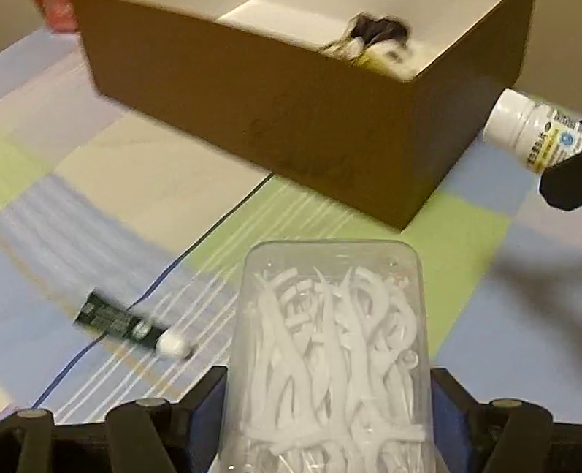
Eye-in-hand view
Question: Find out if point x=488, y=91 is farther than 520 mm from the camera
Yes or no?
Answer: no

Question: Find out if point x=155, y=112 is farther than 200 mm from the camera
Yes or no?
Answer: yes

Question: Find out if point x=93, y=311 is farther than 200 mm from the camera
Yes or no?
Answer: yes

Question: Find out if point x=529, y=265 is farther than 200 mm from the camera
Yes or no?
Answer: yes

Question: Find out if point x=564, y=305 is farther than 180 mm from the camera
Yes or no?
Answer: yes

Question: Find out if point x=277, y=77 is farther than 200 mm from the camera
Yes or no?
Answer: yes

